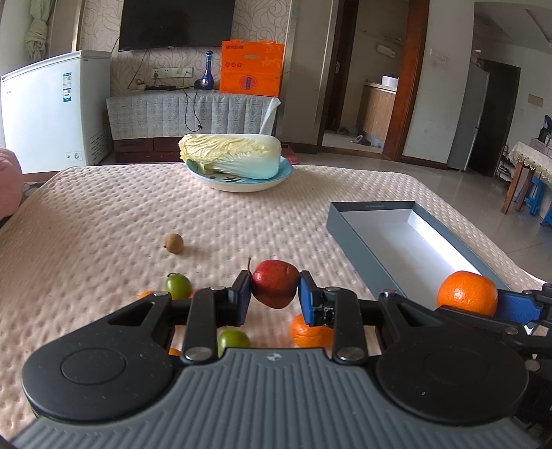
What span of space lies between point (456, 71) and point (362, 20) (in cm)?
148.4

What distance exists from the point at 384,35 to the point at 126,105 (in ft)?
11.294

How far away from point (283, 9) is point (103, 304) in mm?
2278

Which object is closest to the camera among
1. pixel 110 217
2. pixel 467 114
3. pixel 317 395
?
pixel 317 395

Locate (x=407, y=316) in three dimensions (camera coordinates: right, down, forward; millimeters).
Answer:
(48, 36, 80)

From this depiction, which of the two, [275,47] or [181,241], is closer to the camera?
[181,241]

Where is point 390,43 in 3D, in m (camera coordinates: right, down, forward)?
(1.679, -2.520, 2.843)

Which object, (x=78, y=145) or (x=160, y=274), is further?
(x=78, y=145)

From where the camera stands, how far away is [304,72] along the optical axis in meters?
1.904

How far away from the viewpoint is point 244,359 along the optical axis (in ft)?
0.182

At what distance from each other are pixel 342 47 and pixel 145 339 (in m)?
3.781

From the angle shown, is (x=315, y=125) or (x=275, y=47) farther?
(x=315, y=125)

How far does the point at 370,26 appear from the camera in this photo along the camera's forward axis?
2.688m

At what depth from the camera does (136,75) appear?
165.7cm

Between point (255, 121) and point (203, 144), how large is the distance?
1.342 meters

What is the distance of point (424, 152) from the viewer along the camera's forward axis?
2.577m

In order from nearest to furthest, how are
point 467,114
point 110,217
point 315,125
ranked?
1. point 110,217
2. point 315,125
3. point 467,114

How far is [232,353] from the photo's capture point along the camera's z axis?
0.189ft

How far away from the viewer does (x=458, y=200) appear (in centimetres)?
194.8

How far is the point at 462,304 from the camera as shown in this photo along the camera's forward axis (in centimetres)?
9.9

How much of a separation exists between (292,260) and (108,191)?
0.347 metres

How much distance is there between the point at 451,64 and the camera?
198.9 centimetres

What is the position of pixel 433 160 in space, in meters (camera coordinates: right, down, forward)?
(1.928, -0.684, 2.656)
